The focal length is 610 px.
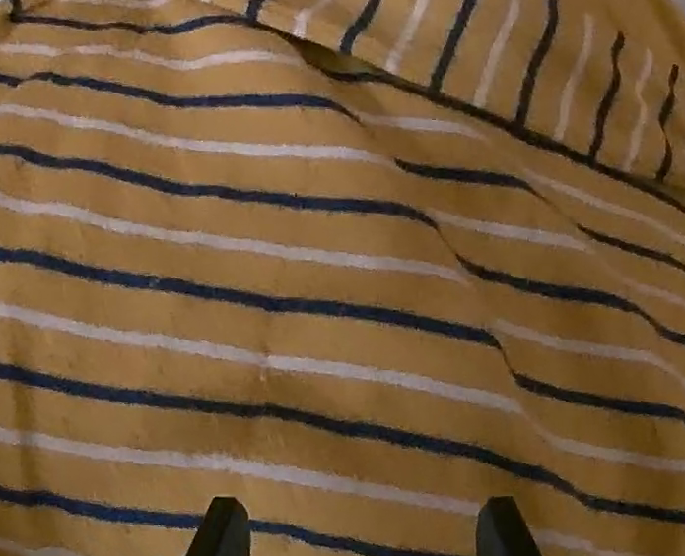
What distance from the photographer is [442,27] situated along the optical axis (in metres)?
0.270

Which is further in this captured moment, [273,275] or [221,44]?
[221,44]

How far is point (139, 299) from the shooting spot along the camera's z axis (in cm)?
20.7

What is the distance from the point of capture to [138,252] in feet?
0.696

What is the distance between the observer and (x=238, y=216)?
0.223 m

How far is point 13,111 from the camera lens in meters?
0.220

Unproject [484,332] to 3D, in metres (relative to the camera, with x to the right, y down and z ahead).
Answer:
(0.051, 0.019, 0.215)

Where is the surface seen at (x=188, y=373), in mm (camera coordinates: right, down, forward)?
(-52, 32, 200)

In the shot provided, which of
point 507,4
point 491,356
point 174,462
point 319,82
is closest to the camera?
point 174,462

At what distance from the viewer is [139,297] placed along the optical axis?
0.679 feet

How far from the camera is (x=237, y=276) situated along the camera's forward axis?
0.215m

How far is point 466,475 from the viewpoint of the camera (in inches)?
7.82

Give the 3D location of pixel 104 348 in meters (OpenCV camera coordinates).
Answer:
(-0.082, 0.023, 0.199)

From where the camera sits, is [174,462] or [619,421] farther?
[619,421]

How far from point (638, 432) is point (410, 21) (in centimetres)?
21.2

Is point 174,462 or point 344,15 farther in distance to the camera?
point 344,15

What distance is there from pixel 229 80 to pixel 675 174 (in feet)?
0.747

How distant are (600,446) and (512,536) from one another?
0.152m

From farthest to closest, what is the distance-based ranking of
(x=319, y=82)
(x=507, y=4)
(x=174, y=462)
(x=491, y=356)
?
(x=507, y=4) > (x=319, y=82) > (x=491, y=356) > (x=174, y=462)

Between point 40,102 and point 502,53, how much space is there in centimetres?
20.9

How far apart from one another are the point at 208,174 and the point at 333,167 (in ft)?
0.157

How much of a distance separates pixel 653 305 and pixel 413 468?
149mm

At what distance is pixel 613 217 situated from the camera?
0.273m
